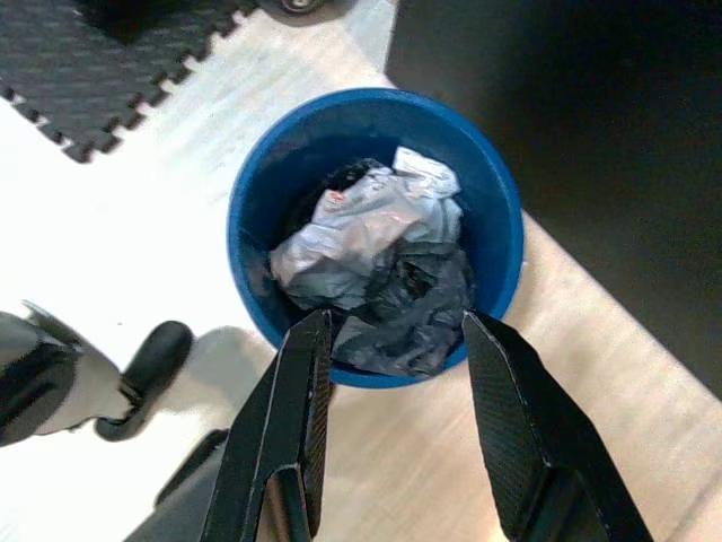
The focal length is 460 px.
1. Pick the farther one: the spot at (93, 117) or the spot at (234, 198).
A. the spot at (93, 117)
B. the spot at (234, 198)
A
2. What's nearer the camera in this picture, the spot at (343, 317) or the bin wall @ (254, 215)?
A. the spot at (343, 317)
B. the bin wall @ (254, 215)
B
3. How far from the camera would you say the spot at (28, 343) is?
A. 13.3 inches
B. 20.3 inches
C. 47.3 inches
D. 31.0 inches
A
